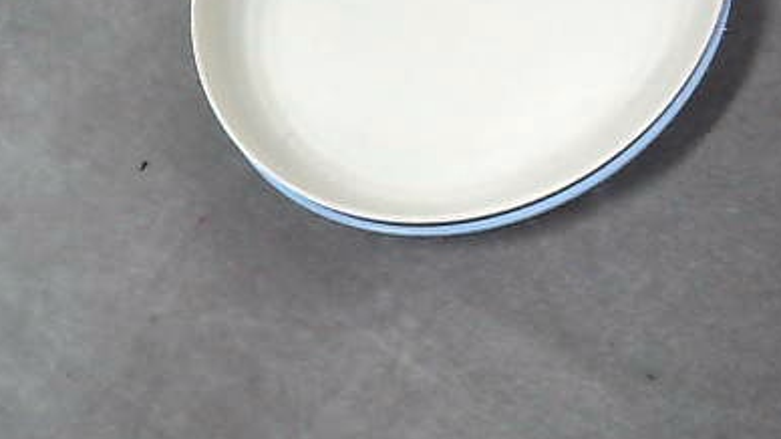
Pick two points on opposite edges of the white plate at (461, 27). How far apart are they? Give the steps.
True size ≈ 20.5 cm
Opposite edges: (192, 39), (721, 39)
Apparent size = 721 − 192 = 529 px
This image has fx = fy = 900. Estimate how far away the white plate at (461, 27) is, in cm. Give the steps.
Distance from the camera = focal length × true size ÷ apparent size = 900 × 20.5 ÷ 529 = 34.9 cm
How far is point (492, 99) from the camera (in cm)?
35.2
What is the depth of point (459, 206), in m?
0.34
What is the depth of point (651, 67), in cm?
32.7
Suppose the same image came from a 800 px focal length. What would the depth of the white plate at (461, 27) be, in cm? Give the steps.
Distance from the camera = focal length × true size ÷ apparent size = 800 × 20.5 ÷ 529 = 31.0 cm
